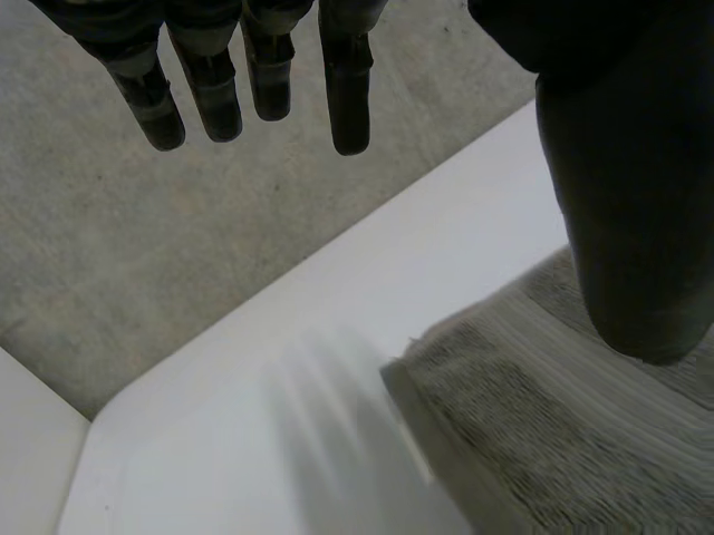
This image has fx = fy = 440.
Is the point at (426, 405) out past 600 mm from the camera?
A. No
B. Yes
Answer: A
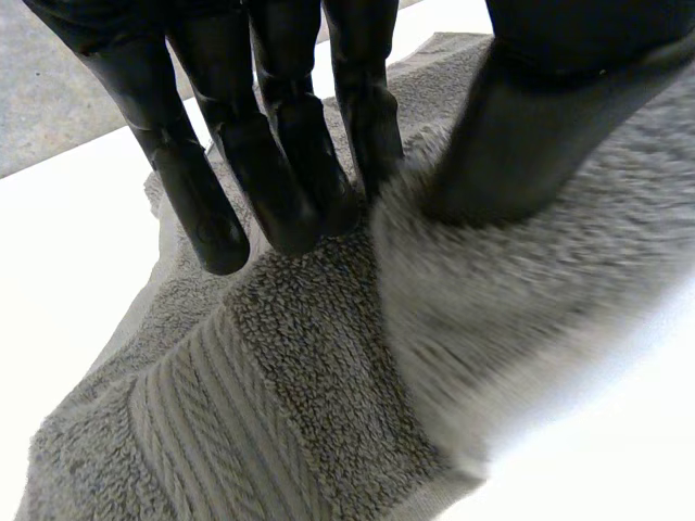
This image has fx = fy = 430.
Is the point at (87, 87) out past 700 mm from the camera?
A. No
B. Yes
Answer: A
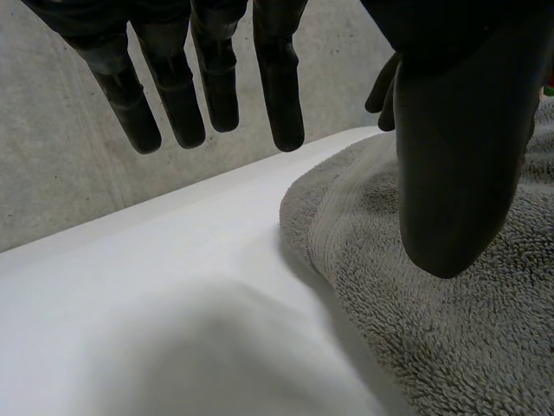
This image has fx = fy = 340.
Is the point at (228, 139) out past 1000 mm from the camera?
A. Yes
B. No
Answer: B
